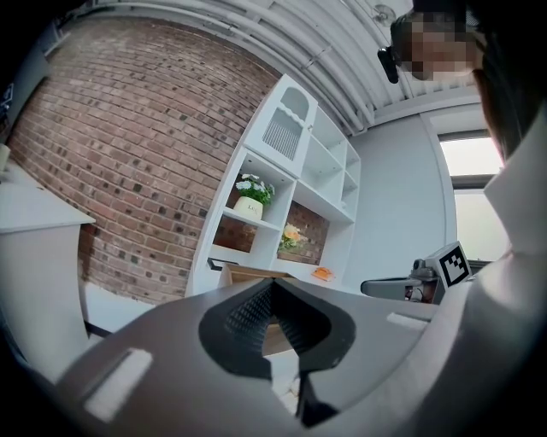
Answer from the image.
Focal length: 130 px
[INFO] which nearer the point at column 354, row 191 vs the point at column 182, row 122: The point at column 182, row 122.
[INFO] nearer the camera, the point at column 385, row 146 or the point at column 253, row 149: The point at column 253, row 149.
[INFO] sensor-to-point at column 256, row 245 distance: 27 inches.
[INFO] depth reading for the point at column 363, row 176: 52 inches.
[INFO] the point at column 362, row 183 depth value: 52 inches.
